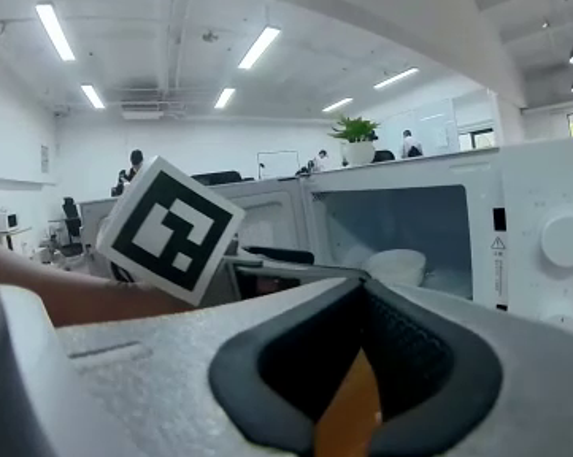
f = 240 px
Query: The point at (413,241) vs the point at (169,111), which is nearer the lens?
Result: the point at (413,241)
Query: Which of these two is further from the camera: the point at (415,100), the point at (348,243)?
Result: the point at (415,100)
Query: What's the distance from my viewpoint to the point at (413,122)? In m, please.
Result: approx. 3.86 m
Query: What's the depth of the point at (276,53) in this frame? In m, please.
Result: approx. 3.42 m
Query: Distance between the point at (348,243) and the point at (413,122) please
In m, please.
Result: approx. 4.53 m
Query: Distance from the point at (276,53) to the point at (169,111)? In m, please.
Result: approx. 3.01 m
Query: The point at (248,45) closer than 6.4 m to the lens?
Result: yes
